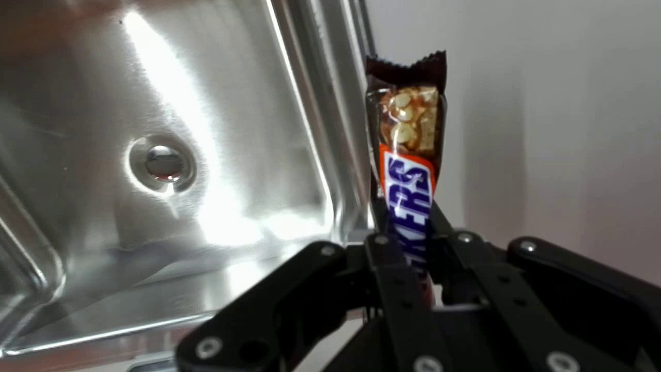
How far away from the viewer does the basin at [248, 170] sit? Approximately 0.400 m.
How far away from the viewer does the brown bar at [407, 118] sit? Approximately 0.138 m.
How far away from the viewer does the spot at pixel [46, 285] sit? Approximately 0.430 m.
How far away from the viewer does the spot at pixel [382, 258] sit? Approximately 0.112 m.
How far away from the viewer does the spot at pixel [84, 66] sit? Approximately 0.357 m.
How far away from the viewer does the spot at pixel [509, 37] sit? Approximately 0.242 m.
